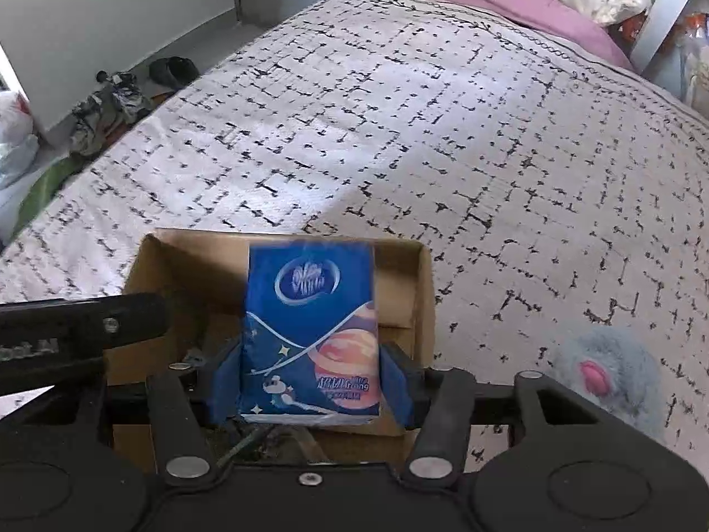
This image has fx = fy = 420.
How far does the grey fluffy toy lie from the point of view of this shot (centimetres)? That's 18.2 centimetres.
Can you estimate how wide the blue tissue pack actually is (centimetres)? It's about 4.5 centimetres across.
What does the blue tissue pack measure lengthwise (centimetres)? I'd say 6.4 centimetres.
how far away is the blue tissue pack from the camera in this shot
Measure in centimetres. Maybe 13.1 centimetres.
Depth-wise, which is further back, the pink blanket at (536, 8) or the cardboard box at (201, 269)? The pink blanket sits farther back.
